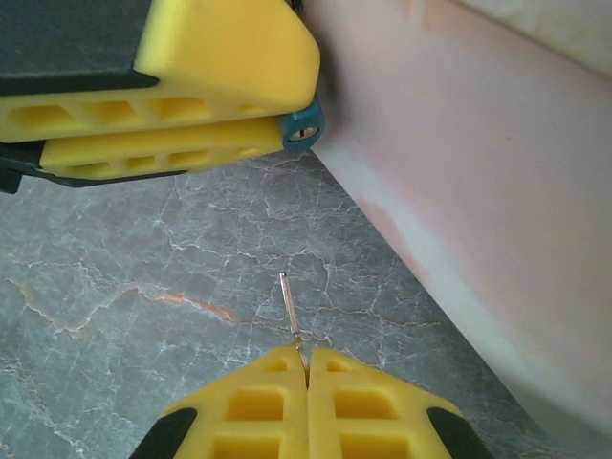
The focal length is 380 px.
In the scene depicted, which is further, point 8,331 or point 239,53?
point 8,331

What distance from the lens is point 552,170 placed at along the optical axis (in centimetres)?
5.7

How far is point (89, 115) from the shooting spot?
66mm

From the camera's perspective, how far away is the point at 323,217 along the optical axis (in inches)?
7.46

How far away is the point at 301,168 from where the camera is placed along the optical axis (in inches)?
8.21

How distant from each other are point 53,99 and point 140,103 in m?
0.01

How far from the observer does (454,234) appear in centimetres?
8.7

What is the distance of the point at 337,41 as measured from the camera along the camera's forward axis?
8.8cm

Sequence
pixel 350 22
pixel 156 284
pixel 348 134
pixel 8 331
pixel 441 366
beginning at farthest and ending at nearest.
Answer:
pixel 8 331 > pixel 156 284 > pixel 441 366 > pixel 348 134 > pixel 350 22

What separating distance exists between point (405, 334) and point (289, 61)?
0.382 ft

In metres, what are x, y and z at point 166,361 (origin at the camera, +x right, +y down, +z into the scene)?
(-0.071, 0.068, 0.186)

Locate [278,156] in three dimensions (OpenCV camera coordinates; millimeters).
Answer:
(-18, -41, 218)

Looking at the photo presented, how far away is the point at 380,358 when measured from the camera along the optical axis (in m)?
0.15

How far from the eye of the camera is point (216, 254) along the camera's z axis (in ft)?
0.67

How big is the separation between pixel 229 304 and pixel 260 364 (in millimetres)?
110

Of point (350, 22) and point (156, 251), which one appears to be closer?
point (350, 22)

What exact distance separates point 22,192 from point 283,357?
0.32m
